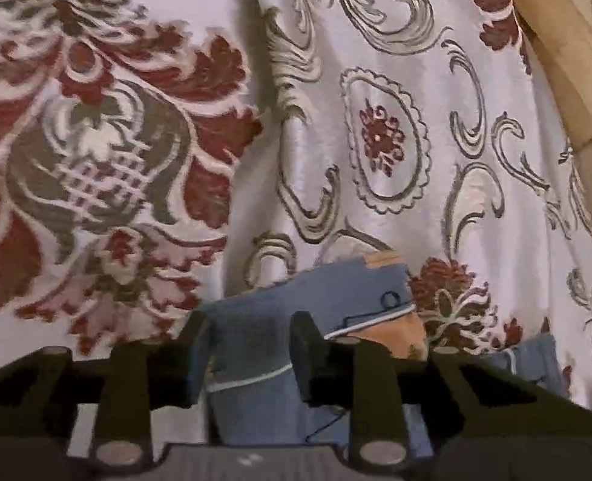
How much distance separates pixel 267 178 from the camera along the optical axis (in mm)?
194

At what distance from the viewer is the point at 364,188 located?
245 millimetres

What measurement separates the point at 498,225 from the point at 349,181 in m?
0.109

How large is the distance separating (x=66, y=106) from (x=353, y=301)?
0.144 meters

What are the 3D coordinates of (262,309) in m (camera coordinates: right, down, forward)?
(-0.013, 0.026, 0.170)

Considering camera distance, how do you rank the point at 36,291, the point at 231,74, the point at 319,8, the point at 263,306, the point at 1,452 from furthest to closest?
1. the point at 319,8
2. the point at 231,74
3. the point at 263,306
4. the point at 36,291
5. the point at 1,452

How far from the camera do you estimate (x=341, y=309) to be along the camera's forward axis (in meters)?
0.196

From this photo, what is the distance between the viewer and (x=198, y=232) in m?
0.174

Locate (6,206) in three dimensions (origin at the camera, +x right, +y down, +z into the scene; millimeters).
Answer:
(-99, -11, 132)

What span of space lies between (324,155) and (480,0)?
19.4 centimetres

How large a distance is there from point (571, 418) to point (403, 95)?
0.737 ft

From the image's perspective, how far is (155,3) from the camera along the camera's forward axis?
0.620ft

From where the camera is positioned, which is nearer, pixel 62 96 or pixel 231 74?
pixel 62 96

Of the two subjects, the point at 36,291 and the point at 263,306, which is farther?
the point at 263,306

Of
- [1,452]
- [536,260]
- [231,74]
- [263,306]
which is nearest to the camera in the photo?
[1,452]

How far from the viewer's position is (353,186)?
23.7cm

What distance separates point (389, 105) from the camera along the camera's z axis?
256 mm

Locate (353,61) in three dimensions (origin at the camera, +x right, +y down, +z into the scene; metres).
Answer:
(0.036, -0.104, 0.249)

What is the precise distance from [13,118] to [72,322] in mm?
78

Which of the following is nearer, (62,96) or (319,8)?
(62,96)

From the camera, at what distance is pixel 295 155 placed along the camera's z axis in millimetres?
194

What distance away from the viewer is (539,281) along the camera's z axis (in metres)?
0.267

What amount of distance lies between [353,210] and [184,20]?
0.130 metres
